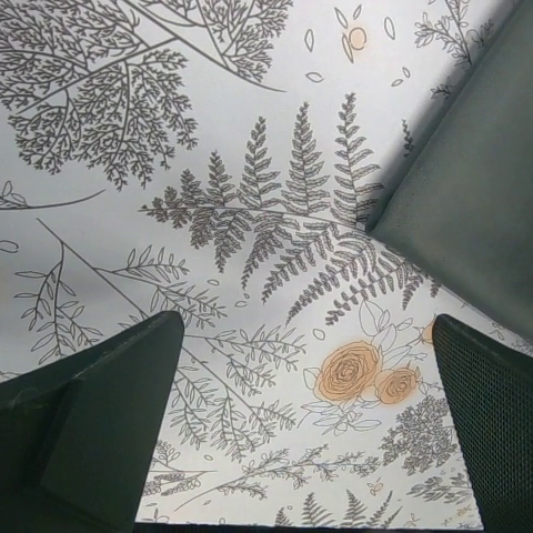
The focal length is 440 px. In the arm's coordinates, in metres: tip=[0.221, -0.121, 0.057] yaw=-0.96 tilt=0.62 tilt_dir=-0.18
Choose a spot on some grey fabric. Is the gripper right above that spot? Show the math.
Grey fabric: pixel (532, 150)
Where the gripper would land: (258, 273)
Gap right in the picture ≈ 0.131 m
Gap up in the picture ≈ 0.044 m
Picture right, in the arm's axes = (cos(yaw), sin(yaw)) = (cos(-0.96), sin(-0.96)) = (0.574, -0.819)
Picture up, in the arm's axes = (-sin(yaw), cos(yaw)) = (0.819, 0.574)
Move = gap right · picture right + gap up · picture up = 0.131 · (0.574, -0.819) + 0.044 · (0.819, 0.574) = (0.111, -0.082) m
Goal = tip + move = (0.221, -0.121) + (0.111, -0.082) = (0.332, -0.203) m
Distance to move = √(0.111² + (-0.082)²) = 0.138 m
Lined up (within 0.02 m)? 0.138 ≥ 0.02, so no
